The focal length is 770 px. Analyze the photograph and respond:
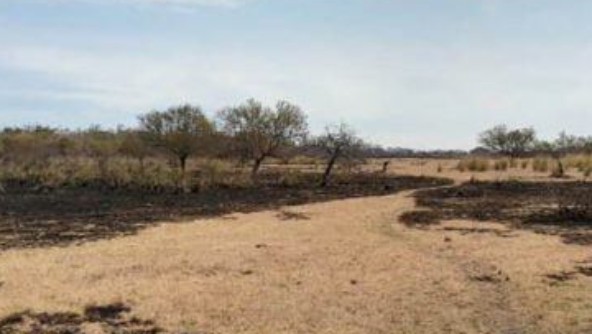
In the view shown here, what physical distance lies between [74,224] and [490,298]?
12928 mm

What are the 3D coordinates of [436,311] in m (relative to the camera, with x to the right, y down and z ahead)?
(1.89, 1.94, 10.29)

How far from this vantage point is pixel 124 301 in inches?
442

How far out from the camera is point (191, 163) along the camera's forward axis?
4575 cm

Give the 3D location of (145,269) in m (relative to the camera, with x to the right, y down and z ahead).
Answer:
(-2.62, 1.78, 13.73)

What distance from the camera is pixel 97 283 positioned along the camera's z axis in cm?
1246

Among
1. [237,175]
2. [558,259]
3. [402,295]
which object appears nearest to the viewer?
[402,295]

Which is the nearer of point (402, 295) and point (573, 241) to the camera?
point (402, 295)

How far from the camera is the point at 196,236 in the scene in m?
18.2

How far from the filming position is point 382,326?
31.1 ft

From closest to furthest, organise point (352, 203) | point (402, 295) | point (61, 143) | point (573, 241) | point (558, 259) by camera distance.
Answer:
point (402, 295)
point (558, 259)
point (573, 241)
point (352, 203)
point (61, 143)

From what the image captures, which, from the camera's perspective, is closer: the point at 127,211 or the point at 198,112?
the point at 127,211

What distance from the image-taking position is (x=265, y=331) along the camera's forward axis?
9.32 m

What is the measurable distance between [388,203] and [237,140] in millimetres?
18516

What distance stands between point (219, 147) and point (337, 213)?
22196 millimetres

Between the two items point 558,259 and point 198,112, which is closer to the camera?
point 558,259

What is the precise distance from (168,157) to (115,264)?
34581 mm

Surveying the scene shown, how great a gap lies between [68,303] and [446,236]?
32.0 ft

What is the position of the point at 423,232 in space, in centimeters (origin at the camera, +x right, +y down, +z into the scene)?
(317, 163, 1903)

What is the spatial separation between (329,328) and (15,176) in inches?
1275

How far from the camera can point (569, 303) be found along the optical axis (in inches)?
415

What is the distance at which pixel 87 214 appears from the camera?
77.2 feet

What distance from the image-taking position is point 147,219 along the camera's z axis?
22208mm
